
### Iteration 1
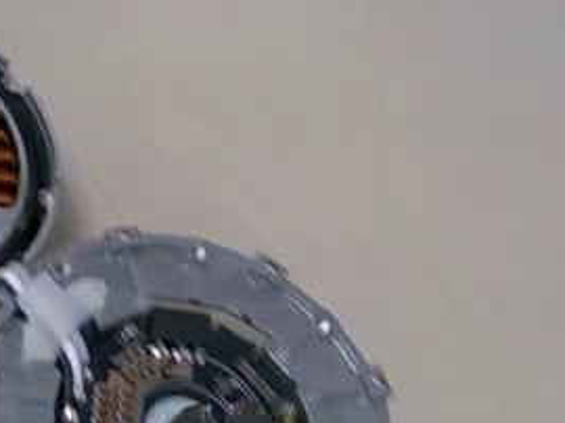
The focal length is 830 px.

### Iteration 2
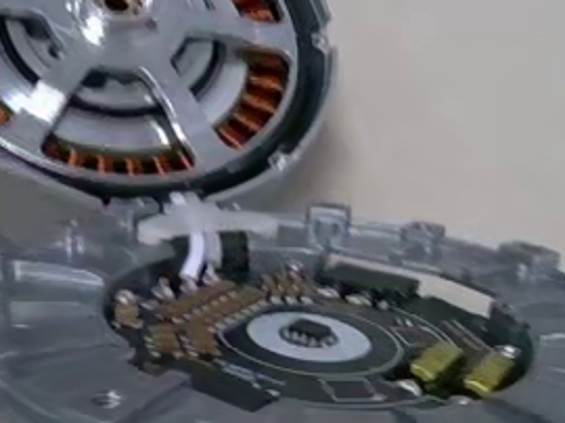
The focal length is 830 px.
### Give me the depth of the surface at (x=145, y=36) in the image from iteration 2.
0.164 m.


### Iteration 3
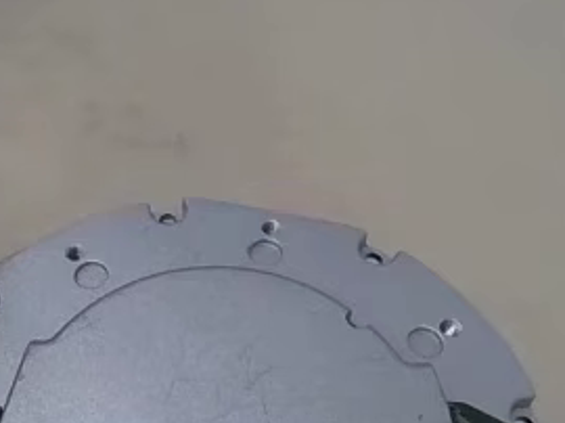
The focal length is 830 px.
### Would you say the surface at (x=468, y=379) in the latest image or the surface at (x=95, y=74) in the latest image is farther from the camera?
The surface at (x=95, y=74) in the latest image.


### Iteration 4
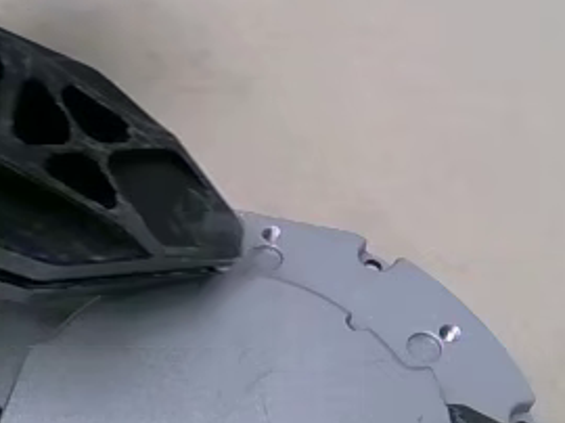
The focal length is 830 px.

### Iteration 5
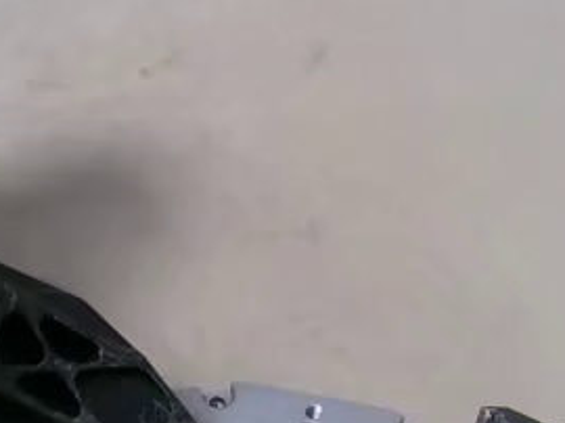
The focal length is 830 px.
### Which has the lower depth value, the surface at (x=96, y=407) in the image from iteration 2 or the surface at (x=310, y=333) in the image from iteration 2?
The surface at (x=96, y=407) in the image from iteration 2.

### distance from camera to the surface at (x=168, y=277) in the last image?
0.195 m.

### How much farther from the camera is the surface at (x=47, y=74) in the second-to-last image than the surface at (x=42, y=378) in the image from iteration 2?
0.027 m.

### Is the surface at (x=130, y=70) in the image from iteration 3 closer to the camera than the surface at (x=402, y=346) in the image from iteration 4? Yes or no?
No.

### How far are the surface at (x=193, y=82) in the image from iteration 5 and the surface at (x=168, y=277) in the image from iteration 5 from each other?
0.070 m.

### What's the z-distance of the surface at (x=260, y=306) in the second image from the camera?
0.113 m.

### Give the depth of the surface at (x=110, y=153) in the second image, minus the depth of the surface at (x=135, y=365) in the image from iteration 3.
0.054 m.

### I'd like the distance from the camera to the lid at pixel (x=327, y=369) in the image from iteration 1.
0.149 m.

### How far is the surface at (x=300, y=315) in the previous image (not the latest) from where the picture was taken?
0.111 m.

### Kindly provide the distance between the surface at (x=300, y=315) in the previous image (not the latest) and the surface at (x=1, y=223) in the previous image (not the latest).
0.041 m.

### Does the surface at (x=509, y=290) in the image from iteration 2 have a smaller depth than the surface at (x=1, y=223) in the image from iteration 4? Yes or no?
No.

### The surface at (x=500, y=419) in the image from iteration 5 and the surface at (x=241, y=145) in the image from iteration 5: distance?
0.138 m.

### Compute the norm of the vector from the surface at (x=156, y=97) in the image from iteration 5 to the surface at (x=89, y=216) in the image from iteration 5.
0.048 m.

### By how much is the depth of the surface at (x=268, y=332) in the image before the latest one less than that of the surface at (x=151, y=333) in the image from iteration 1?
0.031 m.

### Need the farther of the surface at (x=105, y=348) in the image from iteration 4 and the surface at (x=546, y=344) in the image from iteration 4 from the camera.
The surface at (x=546, y=344) in the image from iteration 4.

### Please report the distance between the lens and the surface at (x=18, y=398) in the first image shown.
0.129 m.

